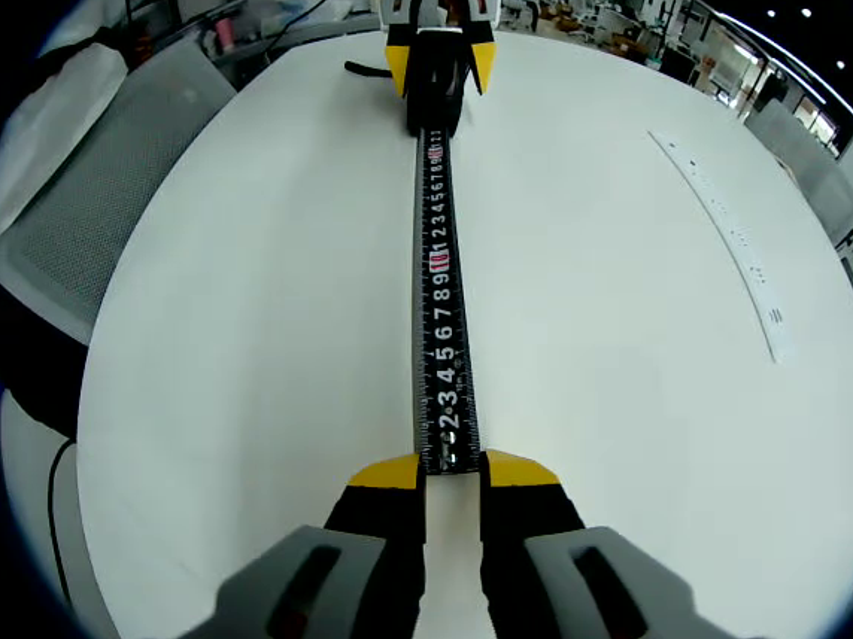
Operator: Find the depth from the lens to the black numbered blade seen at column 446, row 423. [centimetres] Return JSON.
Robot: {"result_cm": 11.8}
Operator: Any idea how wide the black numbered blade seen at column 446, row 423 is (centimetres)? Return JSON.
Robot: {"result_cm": 2.4}
